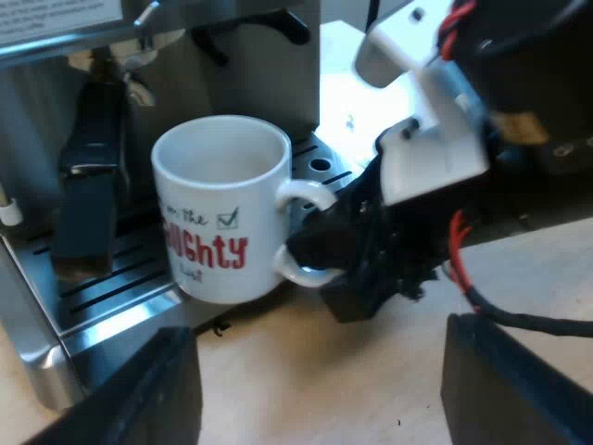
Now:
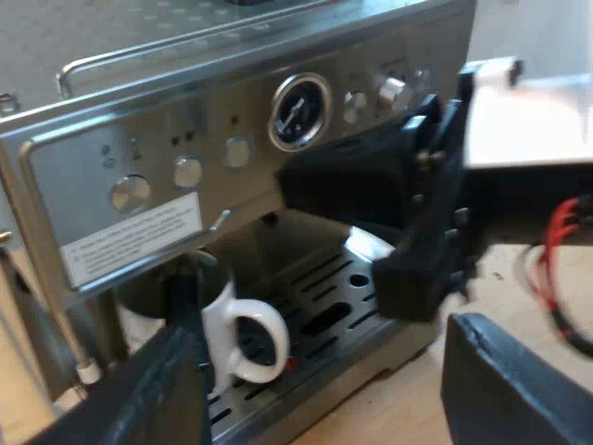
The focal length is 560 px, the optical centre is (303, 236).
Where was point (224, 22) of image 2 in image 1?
out of view
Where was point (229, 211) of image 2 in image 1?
[157, 3]
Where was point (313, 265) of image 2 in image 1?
hidden
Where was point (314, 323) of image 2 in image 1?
hidden
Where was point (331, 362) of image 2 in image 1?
hidden
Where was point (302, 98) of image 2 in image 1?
out of view
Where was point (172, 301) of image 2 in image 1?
[87, 108]
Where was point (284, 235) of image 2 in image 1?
[245, 105]
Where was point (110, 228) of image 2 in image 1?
out of view
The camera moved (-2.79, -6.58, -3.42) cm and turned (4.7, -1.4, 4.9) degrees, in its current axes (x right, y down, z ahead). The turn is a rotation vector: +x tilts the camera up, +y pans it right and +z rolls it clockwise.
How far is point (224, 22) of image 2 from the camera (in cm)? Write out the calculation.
Match in image 1: out of view, so can't triangulate
Depth by eye: about 30.3 cm
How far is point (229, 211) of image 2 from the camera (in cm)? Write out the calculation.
Match in image 1: (157, 3)
Lens distortion: small
Corrected for the turn = (157, 3) rotated by (-4.7, 1.4, -4.9) degrees = (159, 69)
Parallax in y = 69 - 211 = -142 px
Pixels from centre = 69 - 236 = -167 px
Depth = (focal length * move down - pixels from centre * move ahead) / parallax = (560 * (-6.58) - (-167) * (-3.42)) / (-142) = (-3684.8 - 571.14) / (-142) = -4255.94 / (-142) = 30.0 cm
